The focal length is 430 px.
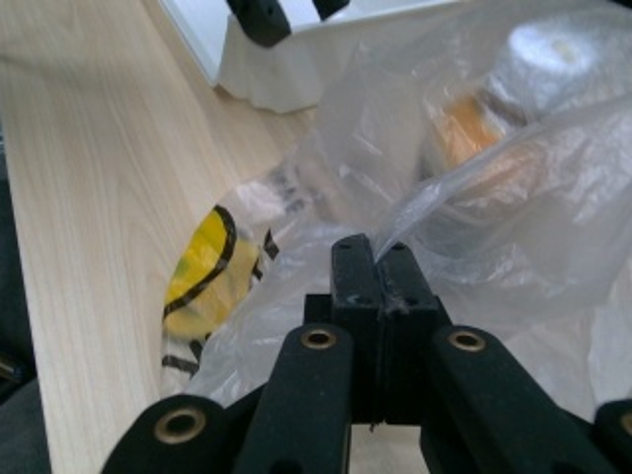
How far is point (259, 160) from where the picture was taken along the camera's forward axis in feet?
1.079

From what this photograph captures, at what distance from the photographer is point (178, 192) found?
306 millimetres

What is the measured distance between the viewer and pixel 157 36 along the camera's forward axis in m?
0.415

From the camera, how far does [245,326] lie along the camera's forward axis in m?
0.210

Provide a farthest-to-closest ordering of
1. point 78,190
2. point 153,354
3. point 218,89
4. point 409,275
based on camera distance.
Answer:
point 218,89 → point 78,190 → point 153,354 → point 409,275

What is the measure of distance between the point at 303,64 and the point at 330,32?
0.100 feet

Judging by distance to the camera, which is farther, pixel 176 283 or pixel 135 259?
pixel 135 259

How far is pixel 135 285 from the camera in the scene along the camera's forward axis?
10.30 inches

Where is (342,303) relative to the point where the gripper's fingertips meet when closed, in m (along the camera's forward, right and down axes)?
(-0.033, -0.006, 0.006)

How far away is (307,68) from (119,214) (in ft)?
0.574

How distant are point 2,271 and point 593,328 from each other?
1.430 feet

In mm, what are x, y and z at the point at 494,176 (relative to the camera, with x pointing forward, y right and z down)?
(162, 68, -23)

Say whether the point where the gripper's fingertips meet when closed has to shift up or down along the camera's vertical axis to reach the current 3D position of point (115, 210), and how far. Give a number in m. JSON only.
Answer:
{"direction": "up", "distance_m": 0.025}

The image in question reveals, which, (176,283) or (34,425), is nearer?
(176,283)

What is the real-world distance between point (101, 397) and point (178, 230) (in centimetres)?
11.1

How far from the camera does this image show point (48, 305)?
9.87 inches

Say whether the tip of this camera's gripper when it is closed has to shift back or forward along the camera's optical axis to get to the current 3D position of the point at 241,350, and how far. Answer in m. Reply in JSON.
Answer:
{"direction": "forward", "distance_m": 0.092}

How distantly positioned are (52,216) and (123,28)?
0.232 meters

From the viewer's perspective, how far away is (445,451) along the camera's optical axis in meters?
0.068

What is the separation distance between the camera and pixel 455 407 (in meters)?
0.061

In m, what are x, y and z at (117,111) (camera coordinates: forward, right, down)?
(0.349, -0.161, -0.102)

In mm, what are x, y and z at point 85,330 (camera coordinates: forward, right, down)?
(243, -129, 53)

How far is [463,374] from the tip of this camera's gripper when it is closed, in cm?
5.2

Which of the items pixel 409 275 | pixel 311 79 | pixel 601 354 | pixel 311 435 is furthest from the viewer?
pixel 311 79

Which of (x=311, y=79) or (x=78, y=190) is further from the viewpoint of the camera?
(x=311, y=79)

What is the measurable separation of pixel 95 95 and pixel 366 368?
1.209 ft

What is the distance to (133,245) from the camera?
27.7 centimetres
